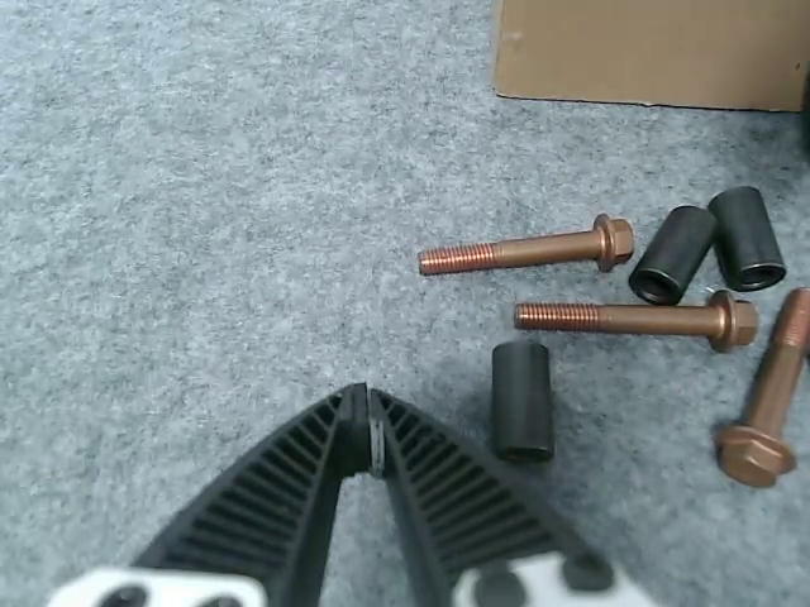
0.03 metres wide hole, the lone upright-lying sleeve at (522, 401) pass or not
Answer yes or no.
yes

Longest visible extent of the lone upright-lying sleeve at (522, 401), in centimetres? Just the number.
2.9

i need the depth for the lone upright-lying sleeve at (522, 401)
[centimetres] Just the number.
14.1

